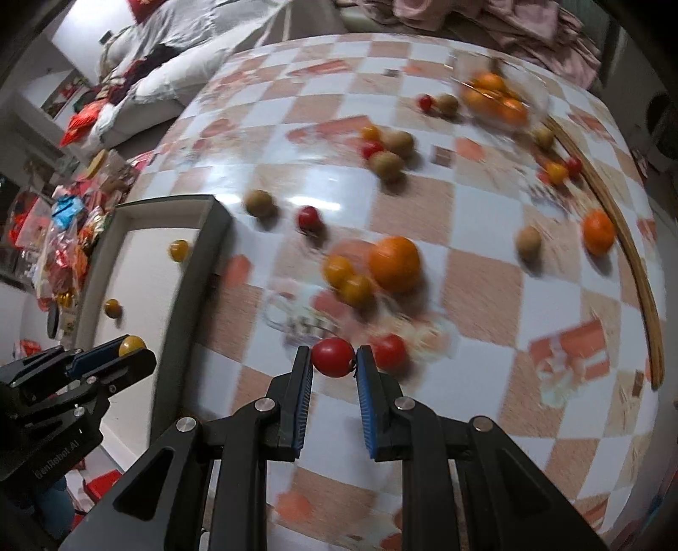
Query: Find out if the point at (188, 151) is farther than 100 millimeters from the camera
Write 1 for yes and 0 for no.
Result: 1
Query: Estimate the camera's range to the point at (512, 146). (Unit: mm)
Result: 193
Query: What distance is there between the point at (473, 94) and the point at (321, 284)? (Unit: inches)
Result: 9.9
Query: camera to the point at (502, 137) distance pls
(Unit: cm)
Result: 19.8
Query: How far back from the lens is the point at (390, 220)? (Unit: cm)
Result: 19.9
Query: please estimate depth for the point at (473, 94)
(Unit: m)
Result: 0.184
